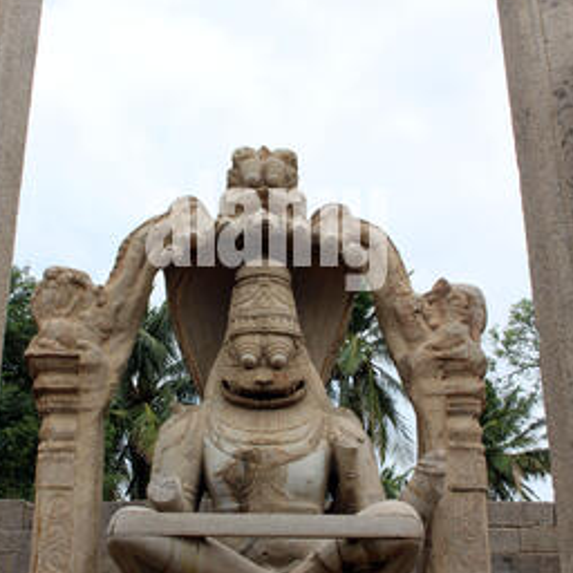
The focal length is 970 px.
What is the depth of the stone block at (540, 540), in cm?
758.2
